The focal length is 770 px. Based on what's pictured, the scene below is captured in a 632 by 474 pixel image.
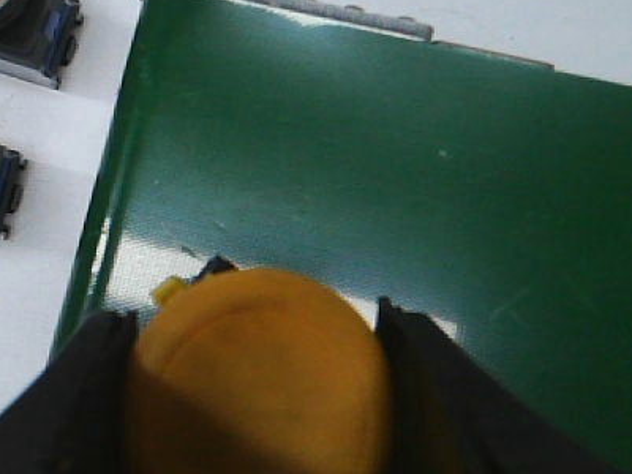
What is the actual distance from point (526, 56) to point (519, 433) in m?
0.22

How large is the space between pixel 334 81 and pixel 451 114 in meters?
0.03

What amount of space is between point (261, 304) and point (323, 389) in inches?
0.56

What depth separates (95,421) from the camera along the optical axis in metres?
0.09

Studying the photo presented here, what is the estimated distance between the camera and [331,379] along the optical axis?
109 millimetres

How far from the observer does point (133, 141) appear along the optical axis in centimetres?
20.0

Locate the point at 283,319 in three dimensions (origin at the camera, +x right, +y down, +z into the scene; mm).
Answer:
(-5, 12, 109)

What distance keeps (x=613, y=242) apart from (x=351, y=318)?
0.380 ft

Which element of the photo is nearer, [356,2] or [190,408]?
[190,408]

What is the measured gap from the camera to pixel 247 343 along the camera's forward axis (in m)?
0.11

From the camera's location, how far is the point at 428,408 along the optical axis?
0.10 meters

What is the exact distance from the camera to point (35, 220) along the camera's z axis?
0.26 meters

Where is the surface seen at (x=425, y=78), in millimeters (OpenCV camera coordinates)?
(29, -42, 206)

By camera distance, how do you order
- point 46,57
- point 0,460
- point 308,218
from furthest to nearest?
point 46,57
point 308,218
point 0,460

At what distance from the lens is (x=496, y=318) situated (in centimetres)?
20.2

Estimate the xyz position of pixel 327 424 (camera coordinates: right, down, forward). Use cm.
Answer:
(0.1, 2.5, 10.8)

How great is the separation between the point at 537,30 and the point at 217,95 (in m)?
0.14

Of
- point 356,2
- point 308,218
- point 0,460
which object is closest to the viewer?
point 0,460

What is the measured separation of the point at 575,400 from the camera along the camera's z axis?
0.20 m

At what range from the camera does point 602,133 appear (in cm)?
20.8

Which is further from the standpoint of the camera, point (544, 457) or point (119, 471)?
point (119, 471)

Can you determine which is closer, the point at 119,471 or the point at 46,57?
the point at 119,471
